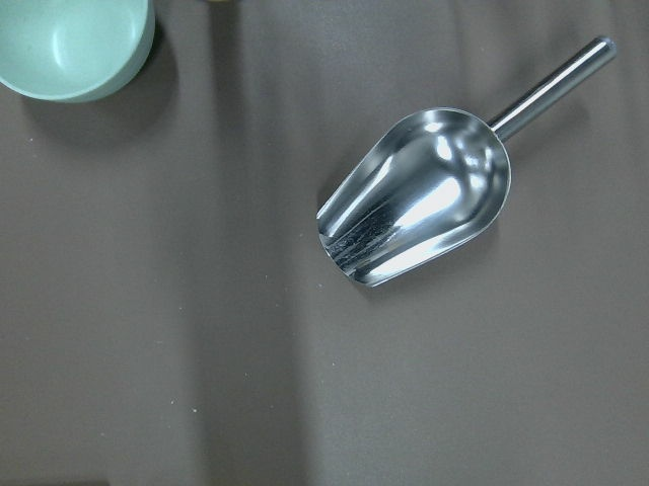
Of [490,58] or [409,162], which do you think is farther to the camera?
[490,58]

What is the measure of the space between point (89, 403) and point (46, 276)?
0.11 metres

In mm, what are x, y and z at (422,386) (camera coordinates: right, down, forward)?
(76, 113, 364)

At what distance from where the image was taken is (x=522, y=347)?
0.36 meters

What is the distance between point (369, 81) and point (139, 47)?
6.81 inches

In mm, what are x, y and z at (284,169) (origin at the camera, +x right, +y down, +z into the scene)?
(-32, -57, 373)

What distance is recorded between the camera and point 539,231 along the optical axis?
36.0cm

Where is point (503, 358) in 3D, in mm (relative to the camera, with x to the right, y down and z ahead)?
(138, 91, 360)

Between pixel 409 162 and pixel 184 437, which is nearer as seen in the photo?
pixel 409 162

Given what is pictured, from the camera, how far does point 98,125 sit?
383 millimetres

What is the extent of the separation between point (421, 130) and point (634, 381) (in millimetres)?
250

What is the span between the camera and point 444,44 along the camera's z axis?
36.6 centimetres

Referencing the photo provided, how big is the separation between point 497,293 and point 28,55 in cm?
40.7

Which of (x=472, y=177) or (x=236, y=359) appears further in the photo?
(x=236, y=359)

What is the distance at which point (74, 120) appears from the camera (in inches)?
15.13

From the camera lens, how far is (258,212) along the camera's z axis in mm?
374

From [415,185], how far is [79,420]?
0.33m

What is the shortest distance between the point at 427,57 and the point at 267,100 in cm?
13.1

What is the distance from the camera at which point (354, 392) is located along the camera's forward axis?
0.37 m

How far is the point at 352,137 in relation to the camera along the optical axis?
0.37 metres

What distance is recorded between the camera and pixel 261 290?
1.223 ft
